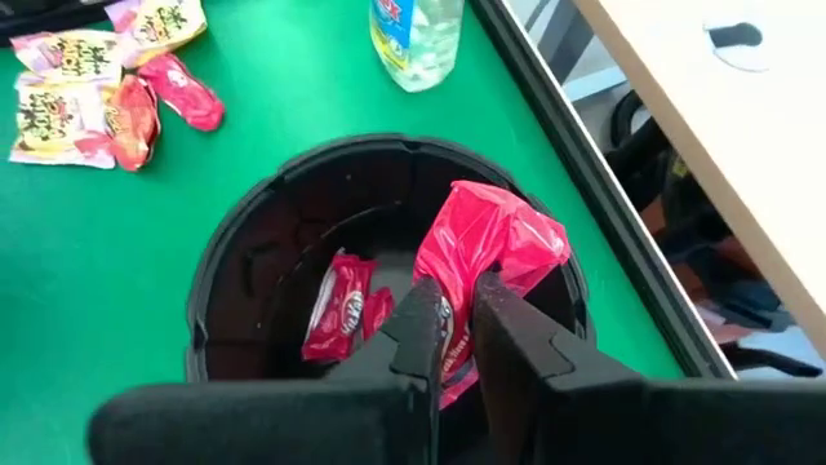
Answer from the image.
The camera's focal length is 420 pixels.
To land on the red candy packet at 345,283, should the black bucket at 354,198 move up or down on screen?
down
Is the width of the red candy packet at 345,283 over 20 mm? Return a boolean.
true
